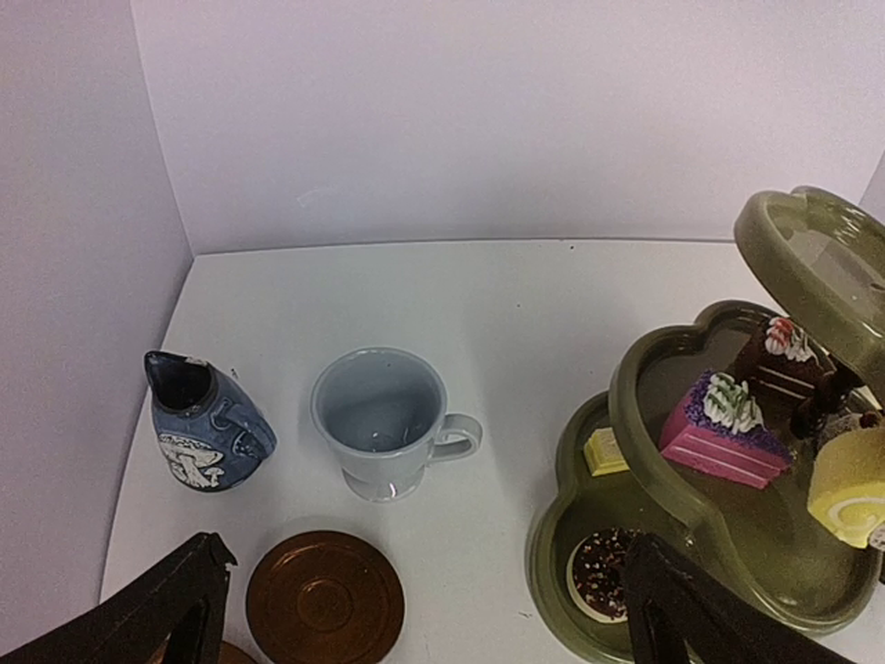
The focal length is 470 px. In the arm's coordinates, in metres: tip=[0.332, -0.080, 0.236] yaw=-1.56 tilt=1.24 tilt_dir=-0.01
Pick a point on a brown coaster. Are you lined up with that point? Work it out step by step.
Brown coaster: at (324, 598)
Where the gripper would land, going straight down: (407, 660)
Error right in the picture: about -0.059 m
Error up in the picture: about 0.042 m
Picture right, in the arm's axes = (cos(yaw), sin(yaw)) = (cos(-1.56), sin(-1.56)) = (0.011, -1.000)
Picture up, in the arm's axes = (-sin(yaw), cos(yaw)) = (1.000, 0.011)
Move = error right * picture right + error up * picture up = -0.059 * (0.011, -1.000) + 0.042 * (1.000, 0.011) = (0.041, 0.059) m
New position = tip + move = (0.332, -0.080) + (0.041, 0.059) = (0.373, -0.021) m
Length of the move = sqrt(0.041^2 + 0.059^2) = 0.072 m
Lined up (within 0.02 m)? 0.072 >= 0.02, so no
